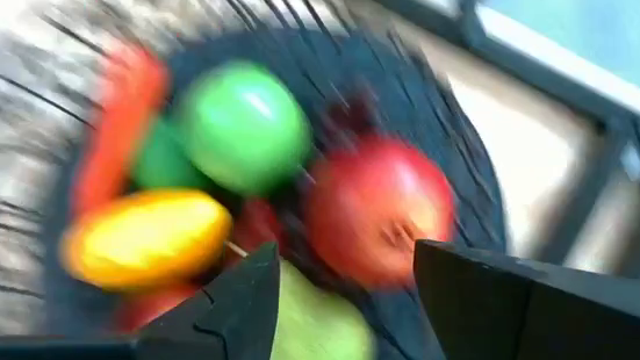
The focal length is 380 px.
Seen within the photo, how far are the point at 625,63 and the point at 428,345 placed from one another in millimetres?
272

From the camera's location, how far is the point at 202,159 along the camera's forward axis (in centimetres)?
23.1

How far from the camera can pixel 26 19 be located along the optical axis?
344 millimetres

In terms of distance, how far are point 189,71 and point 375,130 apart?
0.471 feet

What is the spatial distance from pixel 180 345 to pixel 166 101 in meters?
0.25

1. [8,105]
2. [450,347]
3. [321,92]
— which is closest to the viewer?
[450,347]

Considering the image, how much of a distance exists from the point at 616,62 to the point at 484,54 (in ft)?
0.34

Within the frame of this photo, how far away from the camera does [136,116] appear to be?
25.0 cm

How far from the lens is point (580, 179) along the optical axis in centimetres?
28.8

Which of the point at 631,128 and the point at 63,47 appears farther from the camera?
the point at 63,47

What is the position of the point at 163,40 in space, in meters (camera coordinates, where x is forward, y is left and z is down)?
(0.300, 0.126, -0.113)

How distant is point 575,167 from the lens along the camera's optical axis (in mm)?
291

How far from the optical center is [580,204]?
28.3 centimetres

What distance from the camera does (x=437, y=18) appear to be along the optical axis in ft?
0.97

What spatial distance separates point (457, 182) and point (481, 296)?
230 mm

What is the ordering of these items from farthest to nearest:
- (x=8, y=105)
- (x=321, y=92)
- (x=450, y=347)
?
1. (x=8, y=105)
2. (x=321, y=92)
3. (x=450, y=347)

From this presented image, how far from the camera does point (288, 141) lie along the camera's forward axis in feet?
0.75

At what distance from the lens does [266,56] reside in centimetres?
28.4

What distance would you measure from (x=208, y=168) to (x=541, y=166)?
250 millimetres

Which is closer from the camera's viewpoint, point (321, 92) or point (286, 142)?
point (286, 142)

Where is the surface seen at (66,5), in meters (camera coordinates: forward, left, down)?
(0.345, 0.236, -0.163)

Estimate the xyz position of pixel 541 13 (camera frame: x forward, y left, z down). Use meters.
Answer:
(0.310, -0.182, -0.137)

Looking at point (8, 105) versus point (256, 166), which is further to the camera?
point (8, 105)
